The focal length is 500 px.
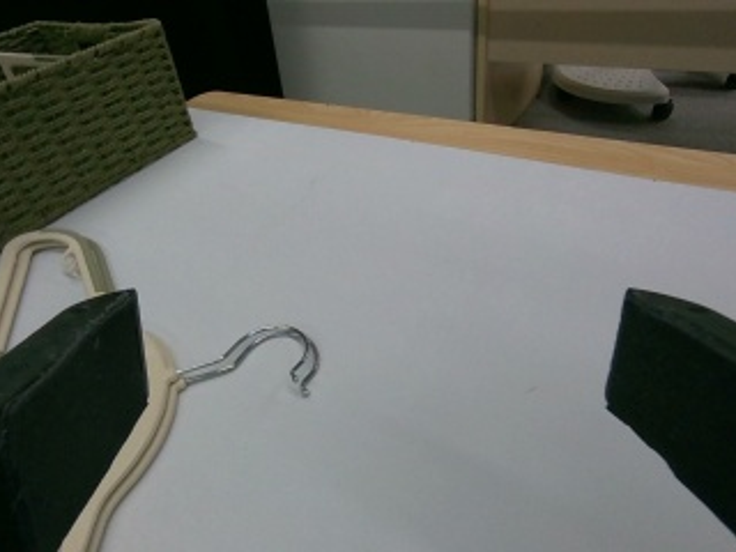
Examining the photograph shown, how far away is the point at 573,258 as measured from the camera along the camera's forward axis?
1.062ft

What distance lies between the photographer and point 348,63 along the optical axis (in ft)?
5.29

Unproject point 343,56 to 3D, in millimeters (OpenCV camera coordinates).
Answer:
(-81, -709, 1607)

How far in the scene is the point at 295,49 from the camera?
1663mm

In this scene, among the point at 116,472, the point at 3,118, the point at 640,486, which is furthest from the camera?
the point at 3,118

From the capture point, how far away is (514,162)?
0.42 metres

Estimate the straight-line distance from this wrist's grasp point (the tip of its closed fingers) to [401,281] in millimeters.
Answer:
214

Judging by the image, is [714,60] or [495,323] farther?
[714,60]

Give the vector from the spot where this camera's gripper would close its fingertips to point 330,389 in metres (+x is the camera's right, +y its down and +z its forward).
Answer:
(-0.021, 0.054, 0.152)

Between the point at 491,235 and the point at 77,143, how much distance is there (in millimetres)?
373

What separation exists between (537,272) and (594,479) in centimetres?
13.4

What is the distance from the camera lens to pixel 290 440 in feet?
0.80

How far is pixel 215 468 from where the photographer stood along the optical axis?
236mm

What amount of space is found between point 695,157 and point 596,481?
0.34 m

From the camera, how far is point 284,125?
543 millimetres

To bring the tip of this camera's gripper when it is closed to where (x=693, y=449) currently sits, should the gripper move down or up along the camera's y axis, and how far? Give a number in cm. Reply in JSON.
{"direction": "down", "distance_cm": 2.0}

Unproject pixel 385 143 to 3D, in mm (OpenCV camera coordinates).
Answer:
(15, -126, 479)

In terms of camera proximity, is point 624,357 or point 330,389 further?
point 330,389

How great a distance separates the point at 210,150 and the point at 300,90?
4.434 ft

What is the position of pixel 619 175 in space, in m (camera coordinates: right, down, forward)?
(0.188, -0.075, 0.389)

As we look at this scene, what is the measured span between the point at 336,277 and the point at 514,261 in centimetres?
11.5

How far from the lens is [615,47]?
4.207ft

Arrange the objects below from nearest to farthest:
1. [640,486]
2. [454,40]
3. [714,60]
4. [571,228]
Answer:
[640,486] → [571,228] → [714,60] → [454,40]

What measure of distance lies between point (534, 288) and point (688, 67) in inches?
48.82

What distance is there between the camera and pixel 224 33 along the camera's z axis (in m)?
1.39

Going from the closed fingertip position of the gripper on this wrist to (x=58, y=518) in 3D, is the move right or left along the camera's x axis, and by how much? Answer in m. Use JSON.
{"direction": "left", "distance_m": 0.040}

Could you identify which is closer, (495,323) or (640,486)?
(640,486)
